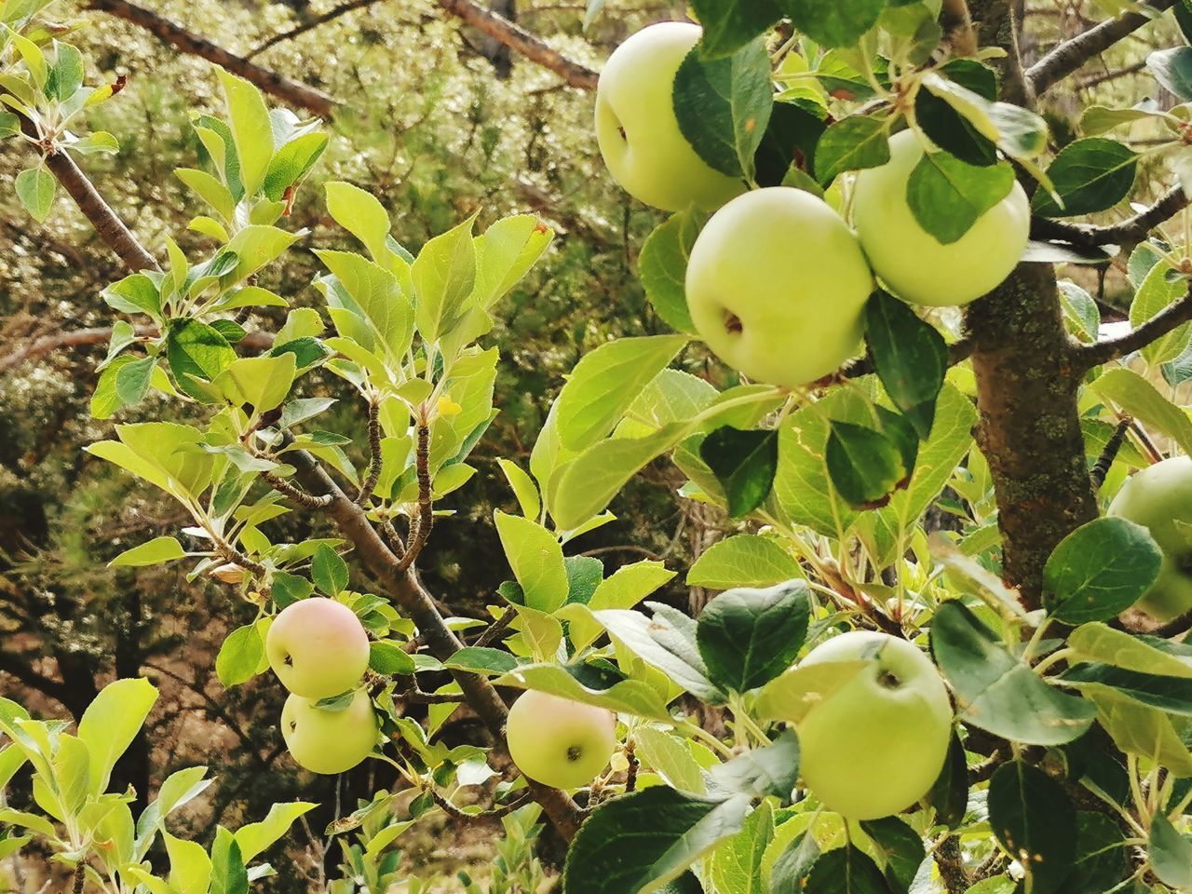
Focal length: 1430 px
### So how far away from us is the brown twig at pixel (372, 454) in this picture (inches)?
35.4 inches

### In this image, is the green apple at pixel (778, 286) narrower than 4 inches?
Yes

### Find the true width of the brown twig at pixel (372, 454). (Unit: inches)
0.3 inches

